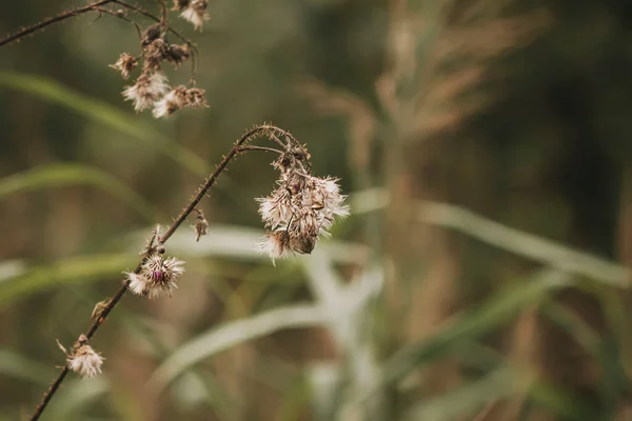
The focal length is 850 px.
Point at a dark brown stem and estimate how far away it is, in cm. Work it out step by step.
Pixel: (218, 172)
Edges: (158, 241), (267, 125)
Size in pixels = sqrt((267 - 158)^2 + (241 - 125)^2) = 159 px
Real size: about 6.9 cm
Depth = focal length * real size / size in pixels = 850 * 6.9 / 159 = 36.9 cm
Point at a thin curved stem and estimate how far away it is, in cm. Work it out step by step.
Pixel: (260, 148)
Edges: (239, 147), (282, 151)
Size in pixels = sqrt((282 - 239)^2 + (151 - 147)^2) = 43 px
Real size: about 1.8 cm
Depth = focal length * real size / size in pixels = 850 * 1.8 / 43 = 35.6 cm
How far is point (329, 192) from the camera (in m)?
0.37
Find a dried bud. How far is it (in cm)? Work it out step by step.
Pixel: (156, 277)
Edges: (129, 287), (183, 263)
Size in pixels = sqrt((183 - 129)^2 + (287 - 263)^2) = 59 px
Real size: about 2.5 cm
Depth = focal length * real size / size in pixels = 850 * 2.5 / 59 = 36.0 cm
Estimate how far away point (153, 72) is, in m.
0.40
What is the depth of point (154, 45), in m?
0.40
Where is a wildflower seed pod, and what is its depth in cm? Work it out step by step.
Pixel: (84, 359)
Edges: (77, 341), (93, 377)
Size in pixels = sqrt((93 - 77)^2 + (377 - 341)^2) = 39 px
Real size: about 1.7 cm
Depth = focal length * real size / size in pixels = 850 * 1.7 / 39 = 37.1 cm
